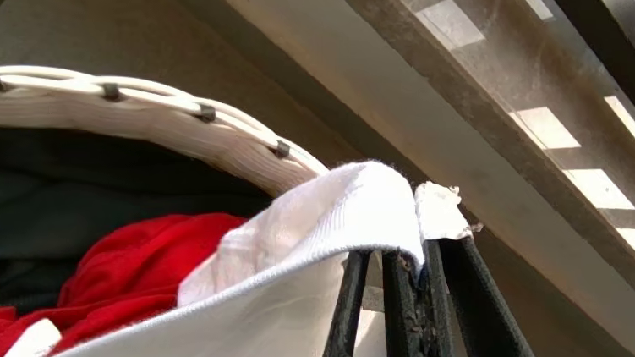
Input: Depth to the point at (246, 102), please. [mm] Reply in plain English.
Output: Depth: 574 millimetres.
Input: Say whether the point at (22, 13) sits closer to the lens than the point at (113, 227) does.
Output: No.
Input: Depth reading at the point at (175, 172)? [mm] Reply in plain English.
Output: Somewhere near 264 millimetres.
